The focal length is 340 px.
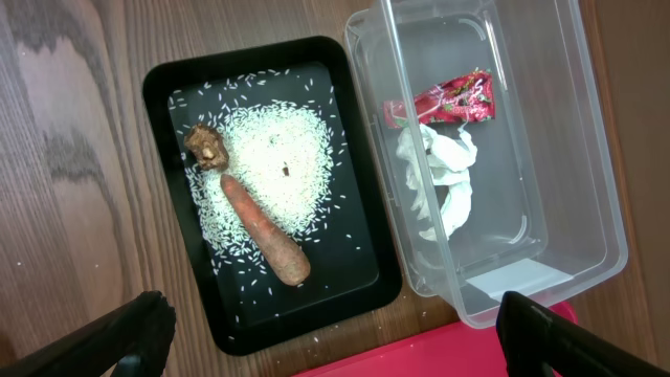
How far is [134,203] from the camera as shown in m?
0.327

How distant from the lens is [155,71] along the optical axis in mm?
295

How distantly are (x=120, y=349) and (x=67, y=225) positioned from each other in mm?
316

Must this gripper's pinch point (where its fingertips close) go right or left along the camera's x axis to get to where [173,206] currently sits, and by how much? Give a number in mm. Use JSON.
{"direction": "left", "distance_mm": 147}

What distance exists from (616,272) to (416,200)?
0.197 meters

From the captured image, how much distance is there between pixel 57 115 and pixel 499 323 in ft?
1.283

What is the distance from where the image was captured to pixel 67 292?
0.315 meters

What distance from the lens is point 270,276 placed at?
0.353 metres

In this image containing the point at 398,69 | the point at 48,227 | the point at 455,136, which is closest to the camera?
the point at 398,69

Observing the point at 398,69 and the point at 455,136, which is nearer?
the point at 398,69

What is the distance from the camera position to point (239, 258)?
34.6cm

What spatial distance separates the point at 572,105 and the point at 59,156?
0.500 meters

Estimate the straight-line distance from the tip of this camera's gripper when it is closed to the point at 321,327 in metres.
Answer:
0.261

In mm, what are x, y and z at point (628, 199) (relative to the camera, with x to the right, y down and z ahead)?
(400, 14, 459)

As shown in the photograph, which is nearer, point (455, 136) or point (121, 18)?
point (121, 18)

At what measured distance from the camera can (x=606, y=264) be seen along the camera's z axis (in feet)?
1.052

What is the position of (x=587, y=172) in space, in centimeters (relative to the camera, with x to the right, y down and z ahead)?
(24.6, -1.7, 32.9)

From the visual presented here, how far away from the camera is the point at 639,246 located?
0.463m

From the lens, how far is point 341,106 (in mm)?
365

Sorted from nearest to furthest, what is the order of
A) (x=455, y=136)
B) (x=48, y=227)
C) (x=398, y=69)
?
(x=398, y=69), (x=48, y=227), (x=455, y=136)

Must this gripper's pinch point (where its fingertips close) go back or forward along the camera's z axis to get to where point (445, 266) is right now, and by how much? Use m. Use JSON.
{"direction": "forward", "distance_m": 0.188}

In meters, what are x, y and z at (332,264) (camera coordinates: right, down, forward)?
(-0.004, 0.081, 0.367)

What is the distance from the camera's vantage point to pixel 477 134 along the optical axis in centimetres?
40.8

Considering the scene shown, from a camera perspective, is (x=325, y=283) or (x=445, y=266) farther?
(x=325, y=283)

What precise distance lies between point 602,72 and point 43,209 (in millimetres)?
666

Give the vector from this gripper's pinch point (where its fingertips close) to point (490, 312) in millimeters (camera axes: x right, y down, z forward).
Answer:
(137, 75, 202)

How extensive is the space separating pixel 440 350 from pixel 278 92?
1.125 ft
